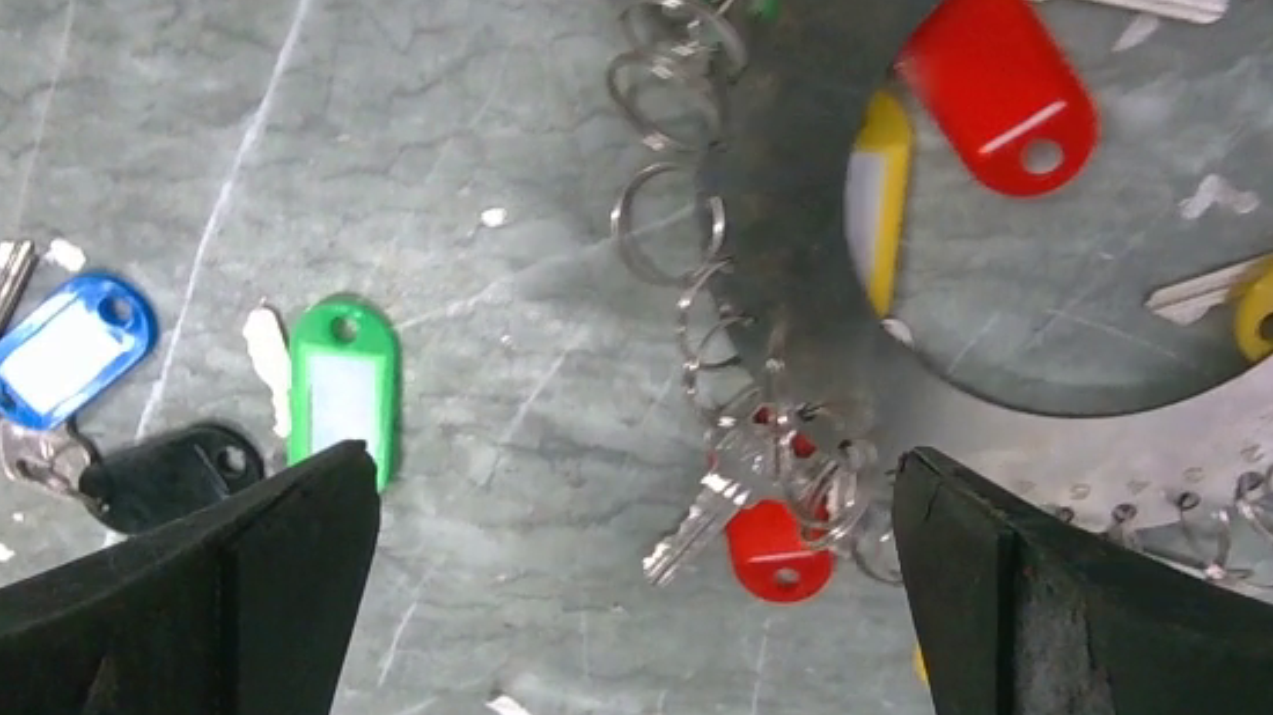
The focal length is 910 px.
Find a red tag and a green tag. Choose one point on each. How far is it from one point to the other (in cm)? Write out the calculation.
Red tag: pixel (984, 65), depth ≈ 14.5 cm
Green tag: pixel (346, 350), depth ≈ 19.1 cm
Offset in the image plane ≈ 12.7 cm
Depth offset = 19.1 - 14.5 = 4.6 cm
Total distance = sqrt(offset in the image plane^2 + depth offset^2) = sqrt(12.7^2 + 4.6^2) = 13.5 cm
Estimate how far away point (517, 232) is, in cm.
17.9
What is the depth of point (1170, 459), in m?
0.179
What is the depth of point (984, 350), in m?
0.176
